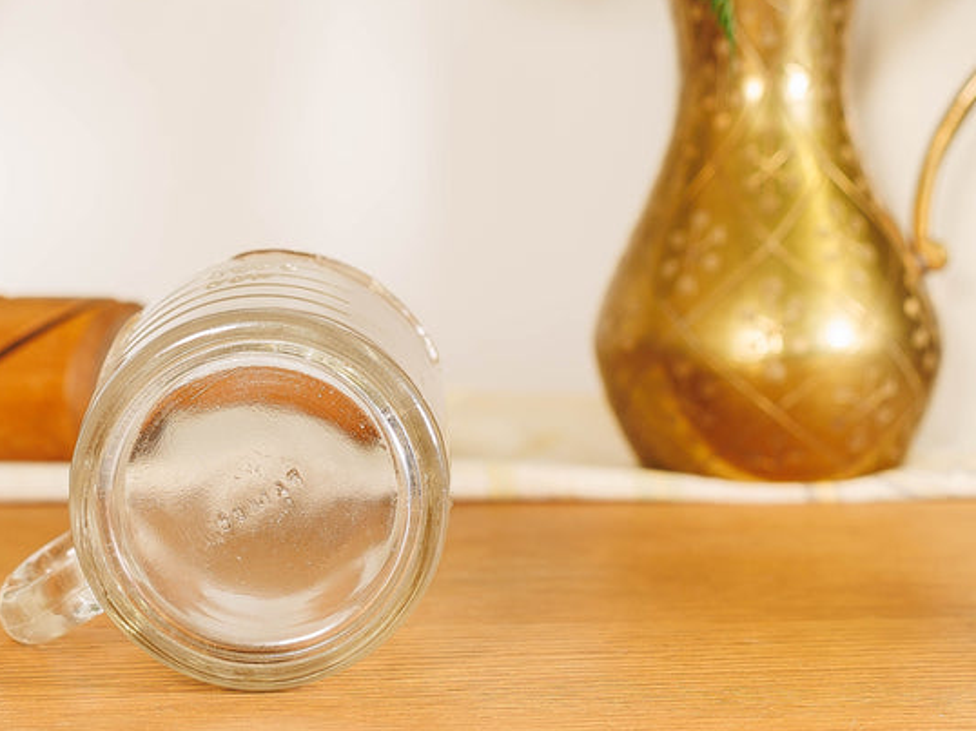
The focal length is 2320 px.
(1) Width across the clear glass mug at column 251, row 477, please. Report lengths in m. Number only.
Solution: 0.07
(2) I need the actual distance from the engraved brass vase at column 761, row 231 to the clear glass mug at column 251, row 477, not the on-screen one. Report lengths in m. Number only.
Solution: 0.22
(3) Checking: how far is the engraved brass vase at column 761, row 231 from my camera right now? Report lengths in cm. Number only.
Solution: 60
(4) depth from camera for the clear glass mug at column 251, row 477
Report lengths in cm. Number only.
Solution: 44
